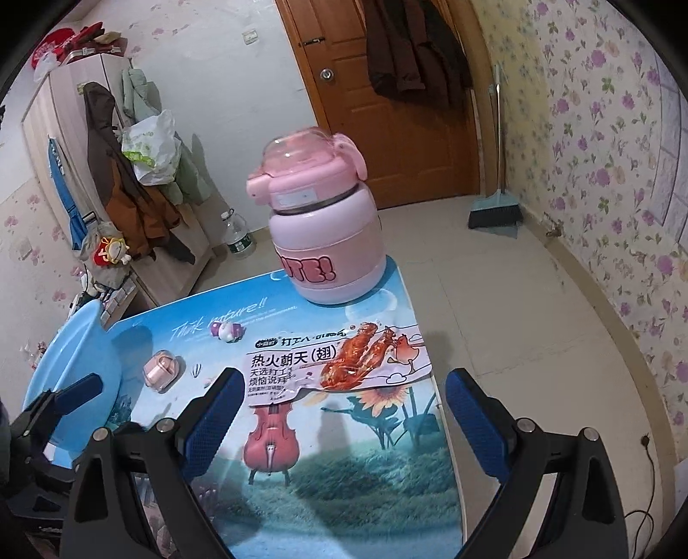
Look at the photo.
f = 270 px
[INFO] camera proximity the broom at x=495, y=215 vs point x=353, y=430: point x=353, y=430
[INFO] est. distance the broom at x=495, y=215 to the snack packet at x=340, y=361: 126.9 centimetres
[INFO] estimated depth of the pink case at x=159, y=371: 21.8 centimetres
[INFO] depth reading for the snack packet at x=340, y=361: 19.8 centimetres
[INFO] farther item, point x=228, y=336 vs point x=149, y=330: point x=149, y=330
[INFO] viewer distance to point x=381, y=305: 24.6 centimetres
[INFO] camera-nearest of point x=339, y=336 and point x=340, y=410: point x=340, y=410
